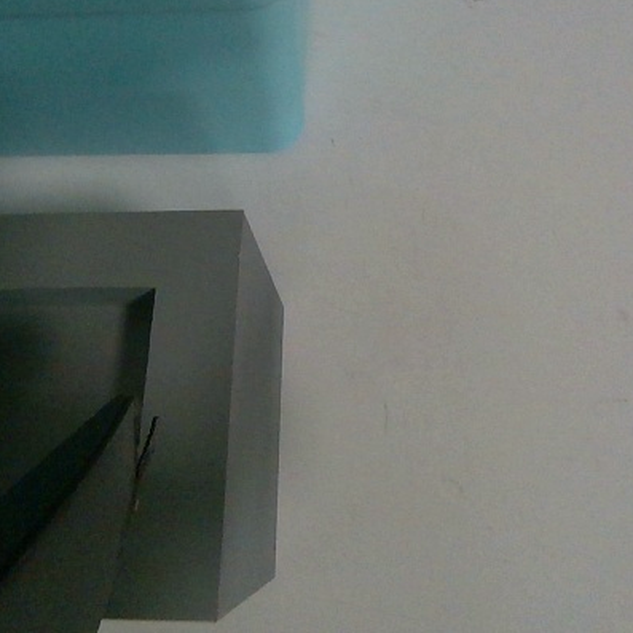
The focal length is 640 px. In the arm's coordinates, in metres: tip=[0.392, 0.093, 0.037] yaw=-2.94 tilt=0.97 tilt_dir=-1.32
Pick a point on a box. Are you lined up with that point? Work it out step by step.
Box: pixel (40, 10)
Going straight down, the gripper lands at: (369, 484)
Error right in the picture ≈ -0.085 m
Error up in the picture ≈ 0.108 m
Picture right, in the arm's axes = (cos(yaw), sin(yaw)) = (cos(-2.94), sin(-2.94)) = (-0.980, -0.200)
Picture up, in the arm's axes = (-sin(yaw), cos(yaw)) = (0.200, -0.980)
Move = error right · picture right + error up · picture up = -0.085 · (-0.980, -0.200) + 0.108 · (0.200, -0.980) = (0.105, -0.089) m
Goal = tip + move = (0.392, 0.093) + (0.105, -0.089) = (0.497, 0.004) m
Length of the move = √(0.105² + (-0.089)²) = 0.138 m
Lined up (within 0.02 m)? 0.138 ≥ 0.02, so no
